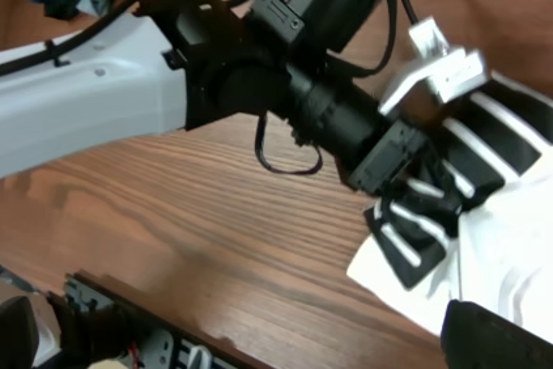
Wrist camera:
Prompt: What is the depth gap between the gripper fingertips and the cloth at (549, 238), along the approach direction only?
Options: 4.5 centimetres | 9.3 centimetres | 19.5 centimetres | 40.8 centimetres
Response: 19.5 centimetres

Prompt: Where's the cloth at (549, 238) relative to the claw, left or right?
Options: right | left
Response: right

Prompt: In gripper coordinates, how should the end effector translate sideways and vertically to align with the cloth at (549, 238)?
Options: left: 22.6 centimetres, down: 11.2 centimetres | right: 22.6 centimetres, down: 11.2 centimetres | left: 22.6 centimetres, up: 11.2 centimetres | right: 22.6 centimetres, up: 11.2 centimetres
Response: right: 22.6 centimetres, down: 11.2 centimetres

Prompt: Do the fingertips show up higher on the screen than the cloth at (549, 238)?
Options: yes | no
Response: no

